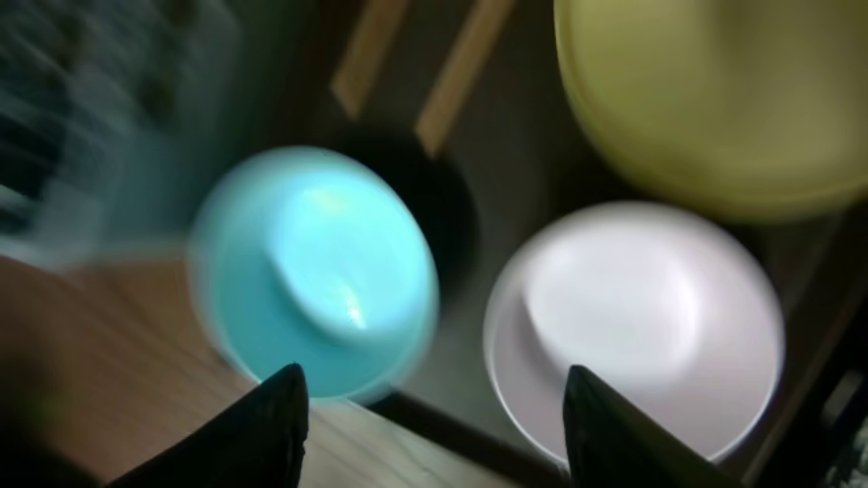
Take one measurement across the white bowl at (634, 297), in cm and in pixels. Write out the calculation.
Physical size ≈ 12.3 cm
Opposite edges: (485, 334), (781, 329)
Size in pixels = √((781 − 485)² + (334 − 329)²) = 296 px
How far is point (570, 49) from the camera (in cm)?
22.2
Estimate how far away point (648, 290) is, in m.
0.225
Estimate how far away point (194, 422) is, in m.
0.288
